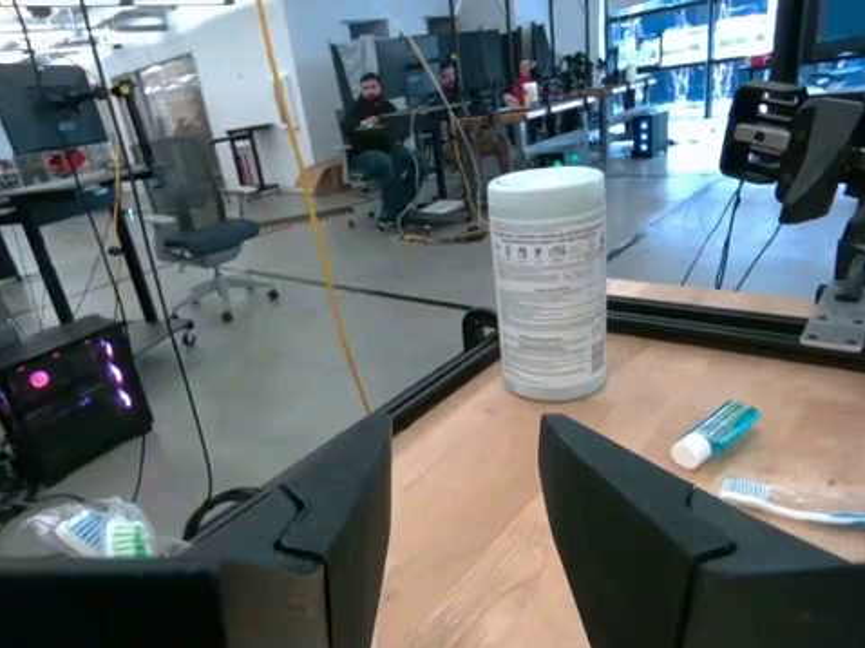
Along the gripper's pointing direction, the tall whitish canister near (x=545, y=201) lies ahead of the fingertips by 415 mm.
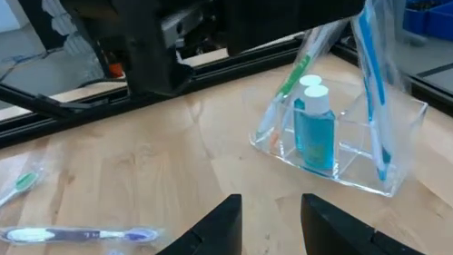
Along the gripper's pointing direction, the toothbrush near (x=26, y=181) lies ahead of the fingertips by 243 mm.
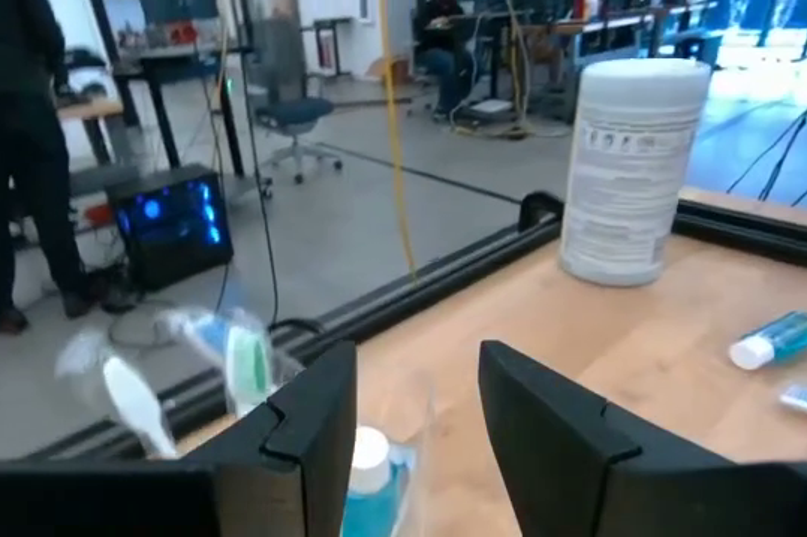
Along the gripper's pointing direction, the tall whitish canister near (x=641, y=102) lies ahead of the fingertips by 349 mm.
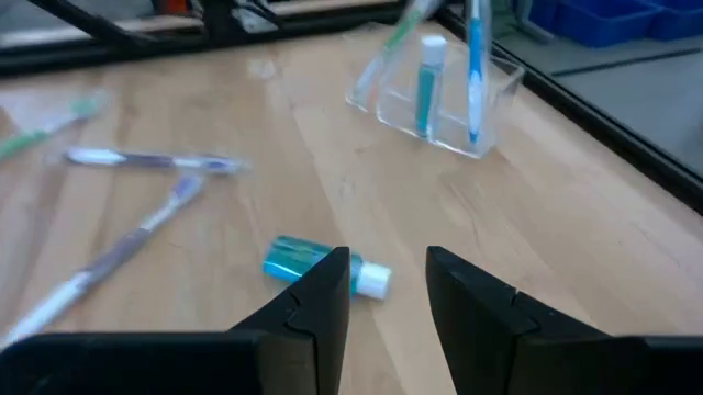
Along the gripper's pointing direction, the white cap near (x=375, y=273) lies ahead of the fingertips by 115 mm.
